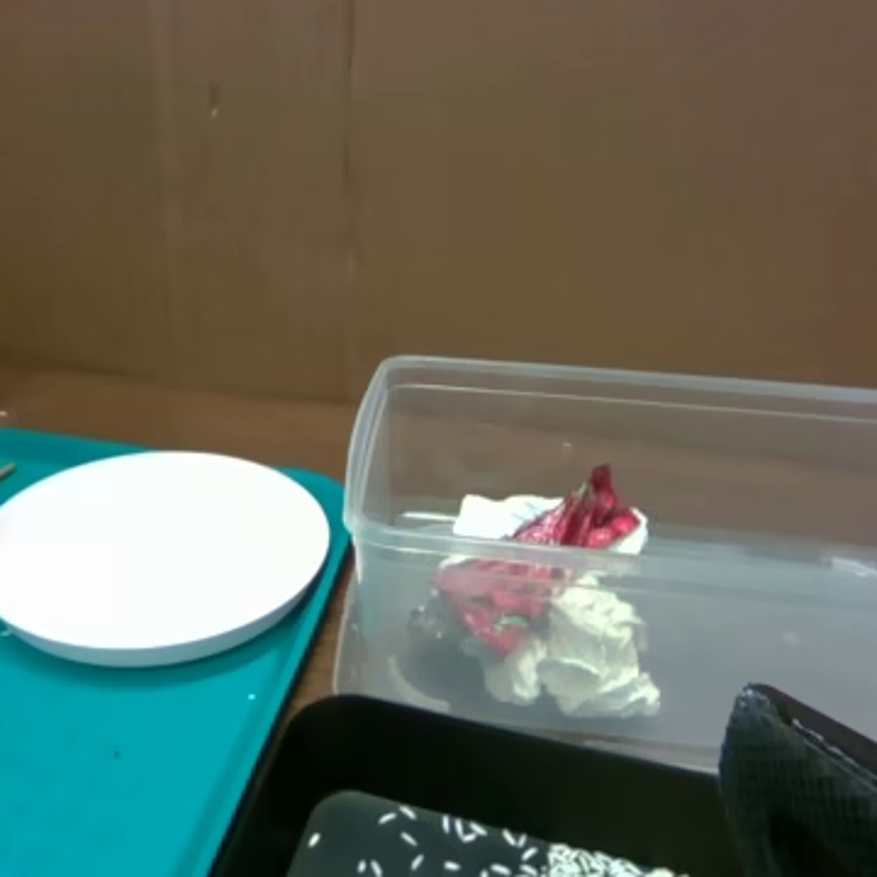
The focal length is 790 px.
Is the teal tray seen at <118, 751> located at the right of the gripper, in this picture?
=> No.
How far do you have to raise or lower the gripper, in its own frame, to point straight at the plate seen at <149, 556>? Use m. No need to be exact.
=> The up/down offset of the plate seen at <149, 556> from the tool axis, in the tool frame, is 0.17 m down.
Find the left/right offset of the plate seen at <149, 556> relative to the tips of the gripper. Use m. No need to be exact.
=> 0.11 m to the left to line up with the plate seen at <149, 556>.
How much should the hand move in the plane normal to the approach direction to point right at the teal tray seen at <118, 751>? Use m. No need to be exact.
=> To line the gripper up with the teal tray seen at <118, 751> in its own frame, it should move 0.09 m to the left and 0.18 m down.
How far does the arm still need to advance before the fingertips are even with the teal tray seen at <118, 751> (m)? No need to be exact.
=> Something like 0.16 m.
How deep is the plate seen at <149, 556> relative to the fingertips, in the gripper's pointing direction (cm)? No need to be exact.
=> 29 cm more.
